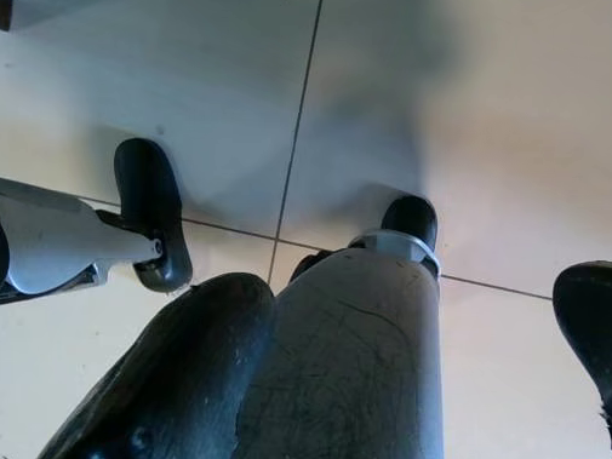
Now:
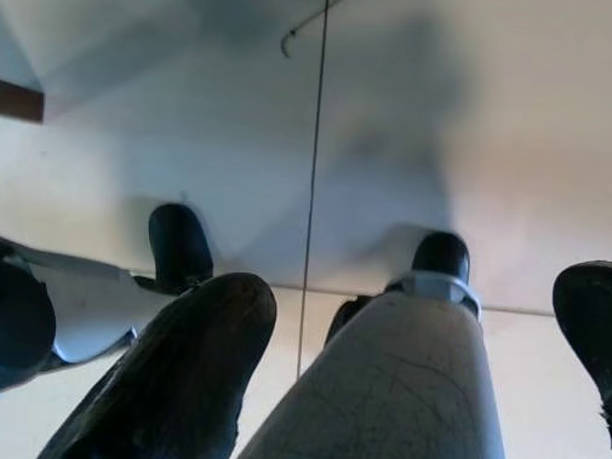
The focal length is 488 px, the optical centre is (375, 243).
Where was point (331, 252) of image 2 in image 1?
[303, 205]
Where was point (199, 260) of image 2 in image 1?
[167, 201]
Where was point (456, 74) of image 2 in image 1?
[448, 42]
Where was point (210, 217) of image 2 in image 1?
[183, 156]
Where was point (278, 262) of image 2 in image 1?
[248, 209]
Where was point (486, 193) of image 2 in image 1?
[462, 164]
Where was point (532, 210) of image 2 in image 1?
[504, 186]
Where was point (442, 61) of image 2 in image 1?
[436, 26]
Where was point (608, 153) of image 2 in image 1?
[584, 140]
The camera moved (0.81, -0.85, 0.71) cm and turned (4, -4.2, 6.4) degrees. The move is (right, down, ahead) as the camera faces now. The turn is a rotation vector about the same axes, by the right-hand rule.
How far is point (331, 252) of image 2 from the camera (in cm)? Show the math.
Same point in image 1: (303, 205)
Lens distortion: small
Corrected for the turn = (303, 205) rotated by (-4, 4.2, -6.4) degrees = (337, 245)
Shift in y = 245 - 252 = -7 px, too small to triangulate
Depth ≈ 61.8 cm
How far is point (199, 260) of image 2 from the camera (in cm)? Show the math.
Same point in image 1: (167, 201)
Lens distortion: small
Corrected for the turn = (167, 201) rotated by (-4, 4.2, -6.4) degrees = (207, 257)
Shift in x = 207 - 199 = 8 px, too small to triangulate
Depth ≈ 60.9 cm
